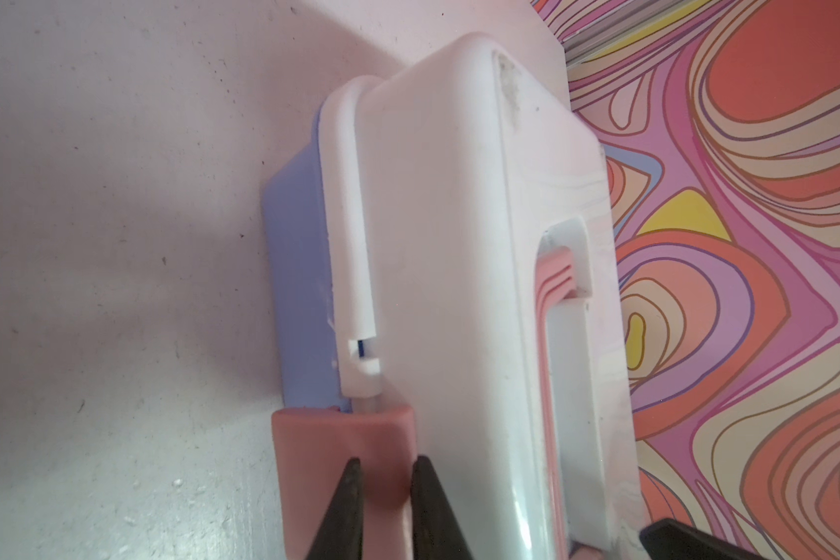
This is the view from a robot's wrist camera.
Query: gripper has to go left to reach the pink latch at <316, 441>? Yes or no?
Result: yes
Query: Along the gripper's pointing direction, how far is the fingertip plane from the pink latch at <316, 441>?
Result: 1.3cm
